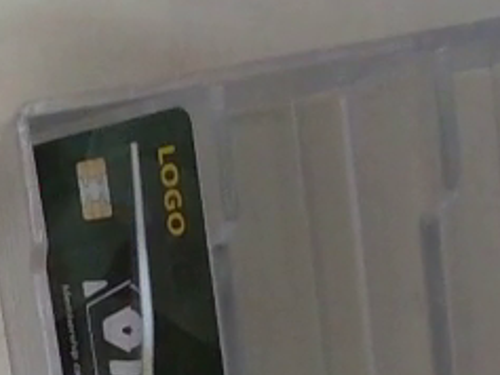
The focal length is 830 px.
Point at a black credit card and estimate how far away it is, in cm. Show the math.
Position in the image: (81, 167)
Endpoints: (64, 368), (221, 347)
Size in the image = √((221 − 64)² + (368 − 347)²) = 158 px
Physical size ≈ 2.8 cm
Distance = focal length × physical size ÷ size in the image = 830 × 2.8 ÷ 158 = 14.7 cm
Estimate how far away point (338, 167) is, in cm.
17.7
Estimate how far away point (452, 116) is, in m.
0.174
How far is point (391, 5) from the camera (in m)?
0.172
